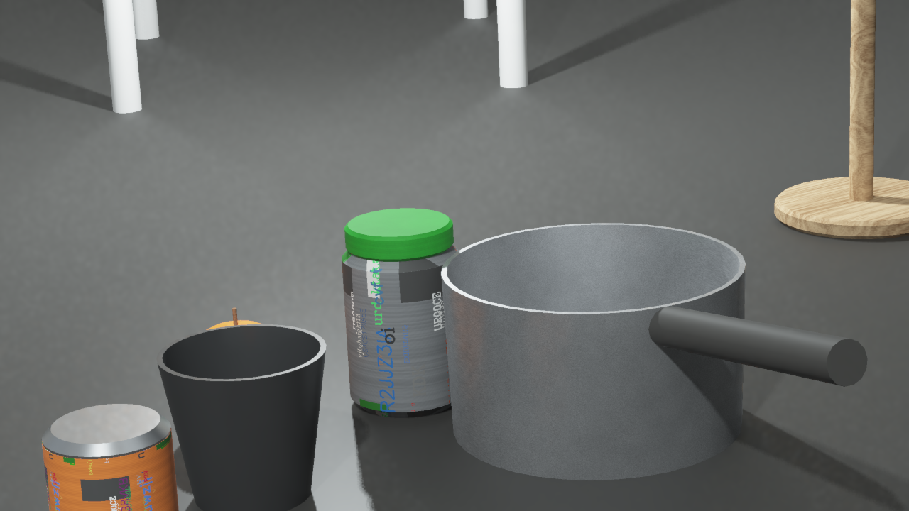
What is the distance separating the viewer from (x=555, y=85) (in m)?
2.07

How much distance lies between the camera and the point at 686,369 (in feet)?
3.68

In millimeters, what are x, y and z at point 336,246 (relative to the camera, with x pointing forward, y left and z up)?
(1573, 88, 7)

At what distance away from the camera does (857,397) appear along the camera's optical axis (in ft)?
4.03

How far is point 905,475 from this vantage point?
43.91 inches

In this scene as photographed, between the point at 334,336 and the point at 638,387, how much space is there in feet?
1.03

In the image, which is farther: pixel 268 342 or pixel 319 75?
pixel 319 75

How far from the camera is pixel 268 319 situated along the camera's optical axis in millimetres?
1416

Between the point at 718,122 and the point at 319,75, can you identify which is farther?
the point at 319,75

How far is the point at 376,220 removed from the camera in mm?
1230

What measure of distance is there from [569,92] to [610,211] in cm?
42.7

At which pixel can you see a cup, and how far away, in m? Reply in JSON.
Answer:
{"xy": [248, 418], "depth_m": 1.076}

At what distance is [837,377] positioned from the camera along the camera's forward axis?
3.124 ft

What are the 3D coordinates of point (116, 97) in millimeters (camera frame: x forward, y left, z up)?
(2039, 327, 153)

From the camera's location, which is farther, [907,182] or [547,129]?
[547,129]

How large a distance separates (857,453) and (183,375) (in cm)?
36.8

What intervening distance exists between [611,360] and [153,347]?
0.38 m

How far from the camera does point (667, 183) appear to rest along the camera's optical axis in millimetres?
1701
